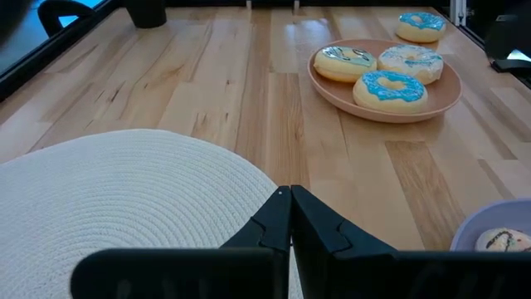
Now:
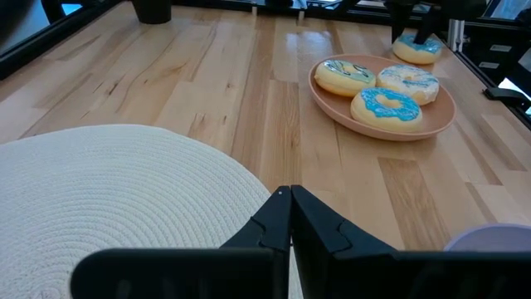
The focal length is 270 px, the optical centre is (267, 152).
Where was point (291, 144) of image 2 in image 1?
[295, 135]
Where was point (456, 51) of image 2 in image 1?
[460, 25]
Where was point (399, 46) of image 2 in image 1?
[400, 26]
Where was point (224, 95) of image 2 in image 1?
[224, 92]
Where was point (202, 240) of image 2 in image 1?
[212, 237]
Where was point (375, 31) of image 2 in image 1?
[372, 12]
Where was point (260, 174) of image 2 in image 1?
[266, 168]
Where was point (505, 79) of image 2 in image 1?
[514, 49]
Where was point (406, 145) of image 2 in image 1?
[413, 127]
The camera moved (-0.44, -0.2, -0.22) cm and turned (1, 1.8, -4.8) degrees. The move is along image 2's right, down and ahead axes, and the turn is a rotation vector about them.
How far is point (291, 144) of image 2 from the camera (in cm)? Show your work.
In image 1: (295, 135)
Lens distortion: small
Without the rotation = (295, 135) rotated by (-1, -1.8, 4.8) degrees = (288, 142)
Parallax in x = 288 - 291 = -3 px, too small to triangulate
Estimated depth ~ 31.0 cm
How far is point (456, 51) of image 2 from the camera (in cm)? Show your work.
In image 1: (460, 25)
Lens distortion: small
Without the rotation = (460, 25) rotated by (-1, -1.8, 4.8) degrees = (455, 49)
Parallax in y = 49 - 51 = -2 px, too small to triangulate
Estimated depth ~ 52.1 cm
